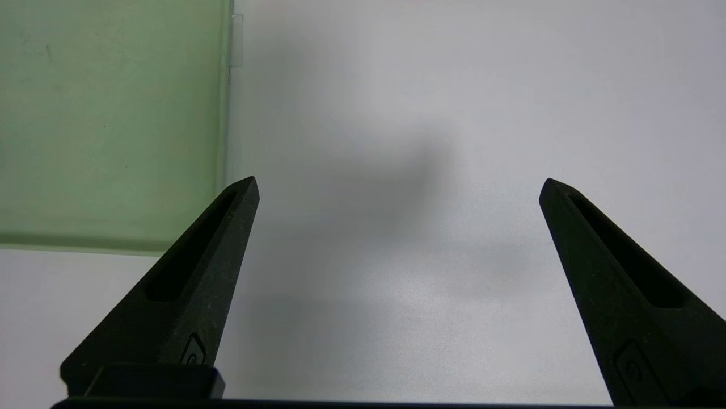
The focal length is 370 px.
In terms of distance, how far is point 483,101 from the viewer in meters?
0.218

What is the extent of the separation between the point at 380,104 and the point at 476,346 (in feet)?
0.506

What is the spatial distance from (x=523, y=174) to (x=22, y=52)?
30.2cm

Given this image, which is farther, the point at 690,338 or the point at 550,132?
the point at 550,132

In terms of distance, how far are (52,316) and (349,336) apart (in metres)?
0.176

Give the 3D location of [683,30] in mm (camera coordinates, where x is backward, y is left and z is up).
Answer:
(-219, -190, 105)

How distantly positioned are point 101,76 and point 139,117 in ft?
0.108

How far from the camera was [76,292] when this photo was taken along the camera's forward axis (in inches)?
8.51

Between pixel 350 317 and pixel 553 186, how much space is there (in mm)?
147

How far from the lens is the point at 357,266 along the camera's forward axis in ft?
0.713

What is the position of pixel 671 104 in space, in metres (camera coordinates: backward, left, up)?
(-0.218, -0.183, 0.061)

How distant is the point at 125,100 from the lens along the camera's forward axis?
0.702 feet

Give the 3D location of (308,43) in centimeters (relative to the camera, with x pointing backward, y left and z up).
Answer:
(-21.7, 3.4, 9.7)

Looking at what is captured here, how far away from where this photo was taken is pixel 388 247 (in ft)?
0.714

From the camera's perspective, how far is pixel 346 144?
21.7cm

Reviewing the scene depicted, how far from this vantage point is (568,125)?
0.218 m

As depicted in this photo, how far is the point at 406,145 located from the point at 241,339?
0.150 metres

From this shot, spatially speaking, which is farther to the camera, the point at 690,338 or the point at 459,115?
the point at 459,115

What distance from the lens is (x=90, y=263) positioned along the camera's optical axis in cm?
21.6

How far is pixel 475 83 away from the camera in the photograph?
0.714 ft
